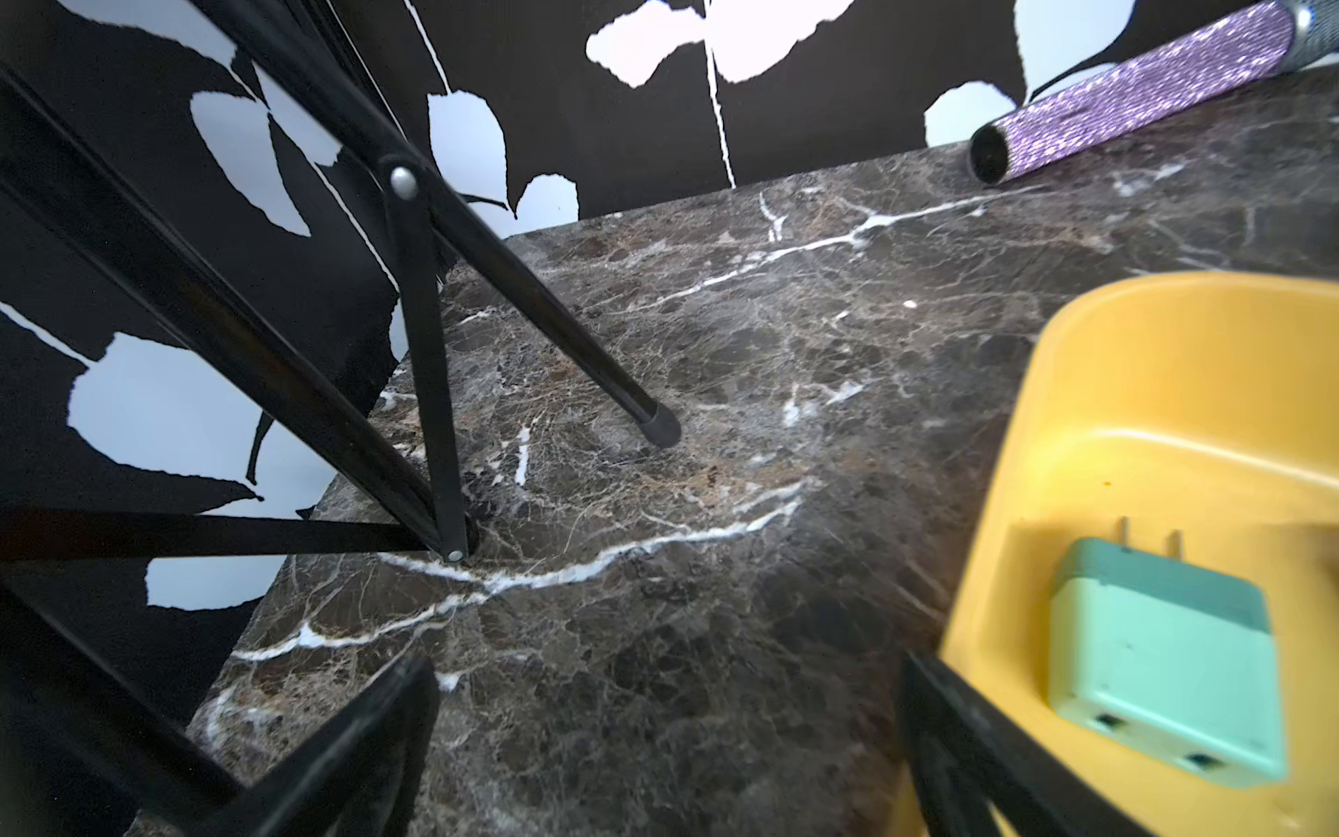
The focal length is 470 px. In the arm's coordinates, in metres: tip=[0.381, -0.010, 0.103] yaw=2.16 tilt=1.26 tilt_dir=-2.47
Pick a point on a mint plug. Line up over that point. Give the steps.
Mint plug: pixel (1159, 653)
Spot straight below the gripper: (721, 763)
Gap right in the image ≈ 0.130 m
Gap up in the image ≈ 0.016 m
Image right, in the arm's axes = (cos(yaw), sin(yaw)) = (cos(2.16), sin(2.16)) = (-0.556, 0.831)
Image up, in the arm's axes = (-sin(yaw), cos(yaw)) = (-0.831, -0.556)
Move = gap right × image right + gap up × image up = 0.130 × (-0.556, 0.831) + 0.016 × (-0.831, -0.556) = (-0.086, 0.099) m
New position = tip + move = (0.381, -0.010) + (-0.086, 0.099) = (0.295, 0.089) m
Length of the move = √((-0.086)² + 0.099²) = 0.131 m
Already lined up (within 0.02 m)? 0.131 ≥ 0.02, so no
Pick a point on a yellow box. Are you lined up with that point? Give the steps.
Yellow box: pixel (1159, 364)
Spot straight below the gripper: (721, 763)
Gap right in the image ≈ 0.179 m
Gap up in the image ≈ 0.103 m
Image right, in the arm's axes = (cos(yaw), sin(yaw)) = (cos(2.16), sin(2.16)) = (-0.556, 0.831)
Image up, in the arm's axes = (-sin(yaw), cos(yaw)) = (-0.831, -0.556)
Move = gap right × image right + gap up × image up = 0.179 × (-0.556, 0.831) + 0.103 × (-0.831, -0.556) = (-0.185, 0.091) m
New position = tip + move = (0.381, -0.010) + (-0.185, 0.091) = (0.196, 0.081) m
Length of the move = √((-0.185)² + 0.091²) = 0.206 m
Lined up (within 0.02 m)? 0.206 ≥ 0.02, so no
